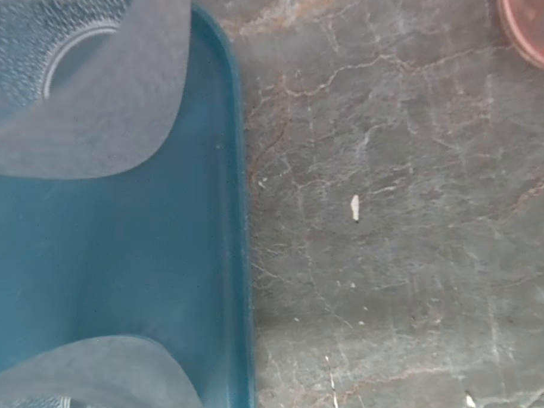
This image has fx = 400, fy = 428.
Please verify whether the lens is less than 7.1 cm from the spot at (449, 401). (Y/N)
N
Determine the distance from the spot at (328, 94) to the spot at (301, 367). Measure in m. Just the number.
0.099
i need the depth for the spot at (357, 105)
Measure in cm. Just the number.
16.1
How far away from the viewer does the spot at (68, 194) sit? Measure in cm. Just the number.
14.4
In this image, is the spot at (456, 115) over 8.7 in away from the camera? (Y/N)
N
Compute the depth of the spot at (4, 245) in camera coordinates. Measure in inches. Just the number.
5.5
